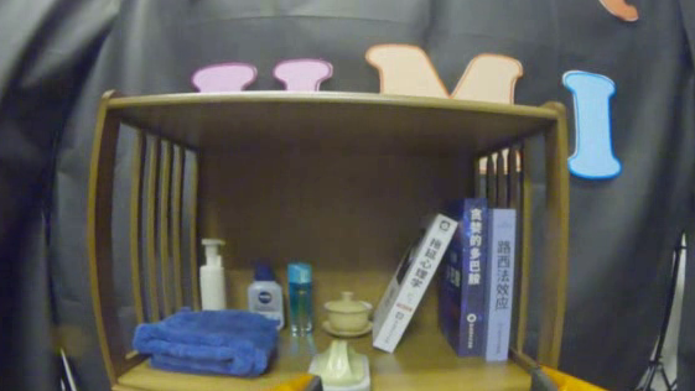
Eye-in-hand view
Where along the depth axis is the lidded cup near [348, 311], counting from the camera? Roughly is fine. The lidded cup near [348, 311] has a depth from the camera of 64cm.
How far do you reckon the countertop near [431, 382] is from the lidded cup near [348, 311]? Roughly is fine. Taking depth into account, the countertop near [431, 382] and the lidded cup near [348, 311] are 22cm apart.
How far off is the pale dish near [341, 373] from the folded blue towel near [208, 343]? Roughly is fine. Going straight from the folded blue towel near [208, 343] to the pale dish near [341, 373] covers 18cm.
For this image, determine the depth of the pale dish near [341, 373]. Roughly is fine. In this image, the depth of the pale dish near [341, 373] is roughly 41cm.
